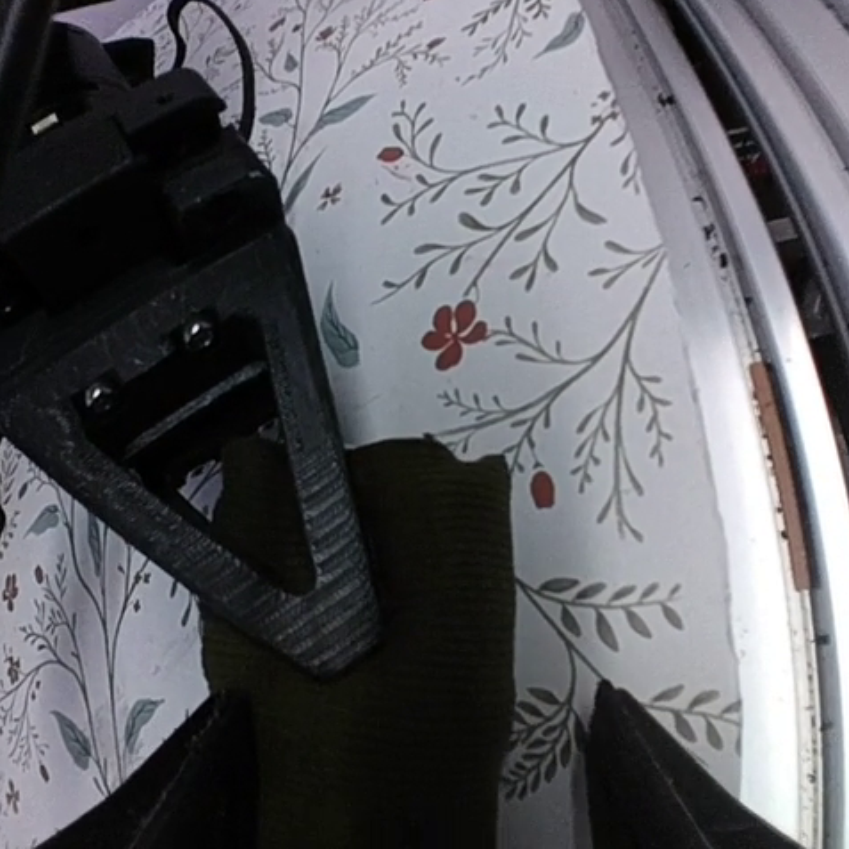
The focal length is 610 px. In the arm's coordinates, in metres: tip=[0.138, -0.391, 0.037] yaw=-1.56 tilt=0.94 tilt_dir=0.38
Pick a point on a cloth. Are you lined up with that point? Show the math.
Cloth: at (381, 755)
Spot straight below the gripper: (421, 720)
Offset right in the picture ~ -0.005 m
Offset up in the picture ~ -0.006 m
Picture right, in the arm's axes = (cos(yaw), sin(yaw)) = (cos(-1.56), sin(-1.56)) = (0.011, -1.000)
Picture up, in the arm's axes = (-sin(yaw), cos(yaw)) = (1.000, 0.011)
Move = offset right * picture right + offset up * picture up = -0.005 * (0.011, -1.000) + (-0.006) * (1.000, 0.011) = (-0.006, 0.005) m
New position = tip + move = (0.138, -0.391) + (-0.006, 0.005) = (0.132, -0.386) m
Distance to move = sqrt((-0.006)**2 + 0.005**2) = 0.008 m
Lined up (within 0.02 m)? 0.008 < 0.02, so yes
